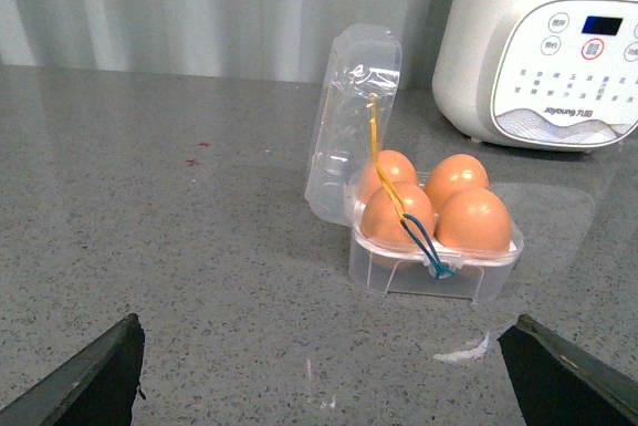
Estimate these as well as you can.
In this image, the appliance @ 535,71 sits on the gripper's right.
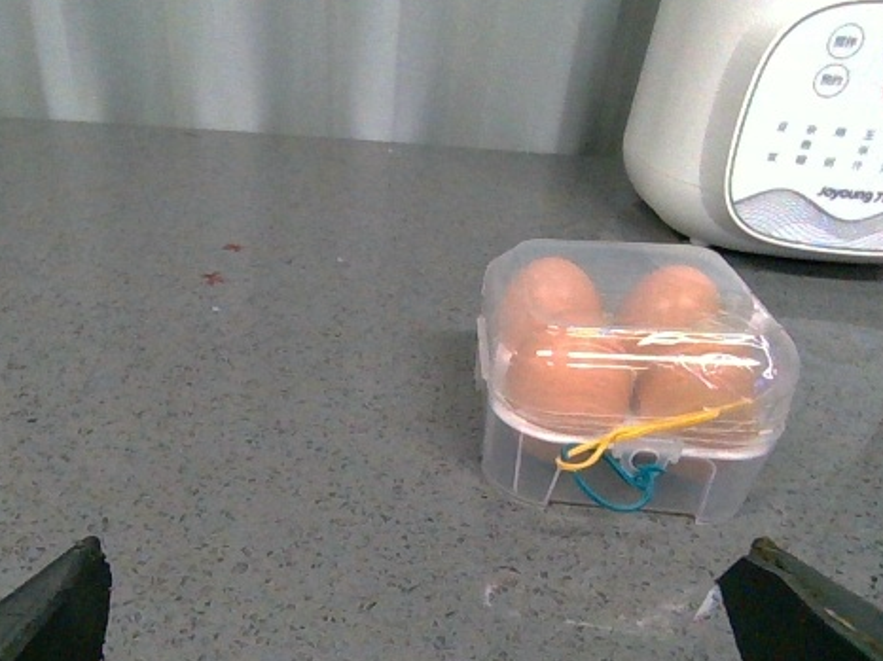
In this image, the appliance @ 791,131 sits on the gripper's right.
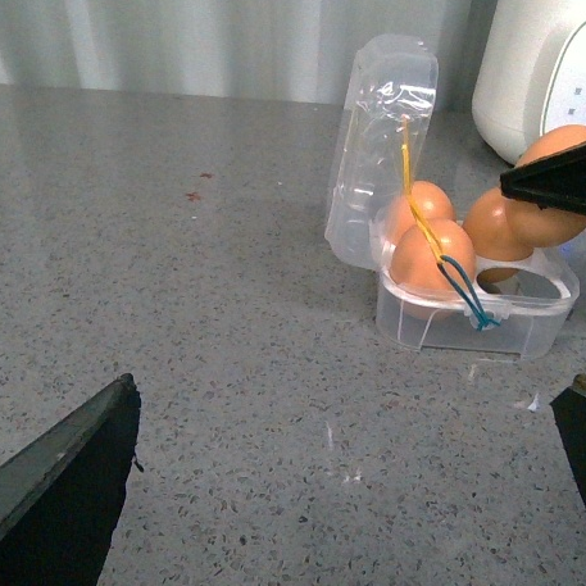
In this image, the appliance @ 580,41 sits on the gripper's right.
